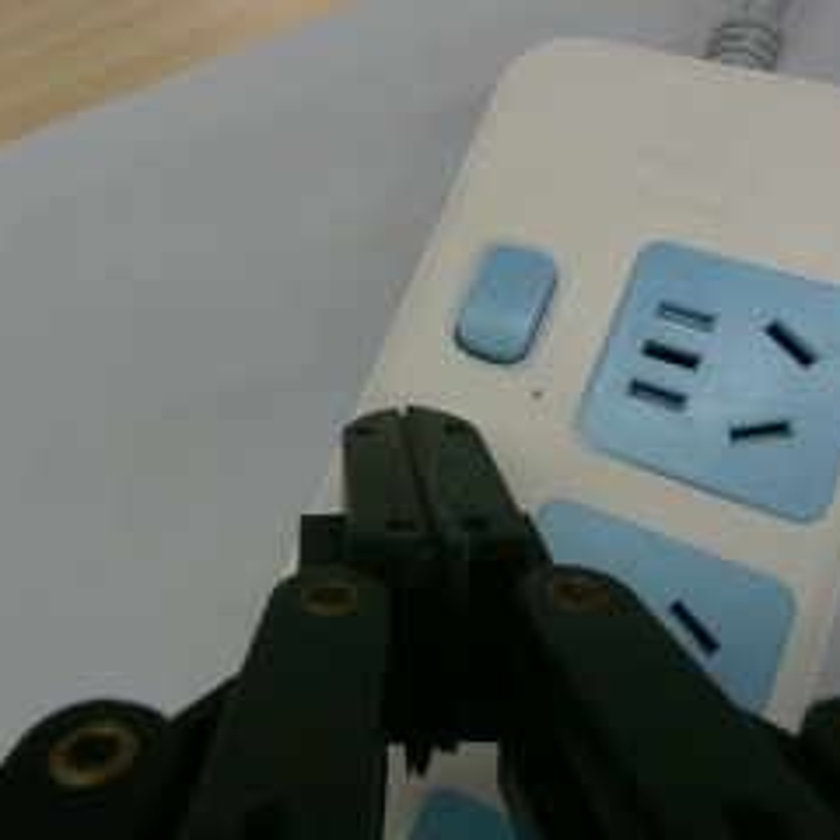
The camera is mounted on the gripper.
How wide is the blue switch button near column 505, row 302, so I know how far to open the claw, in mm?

11 millimetres

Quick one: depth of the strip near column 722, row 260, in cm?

11.0 centimetres

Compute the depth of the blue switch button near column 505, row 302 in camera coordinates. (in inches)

4.5 inches

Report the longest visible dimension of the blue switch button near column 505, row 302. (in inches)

0.8 inches

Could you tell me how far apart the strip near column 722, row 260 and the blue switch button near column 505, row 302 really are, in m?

0.032 metres

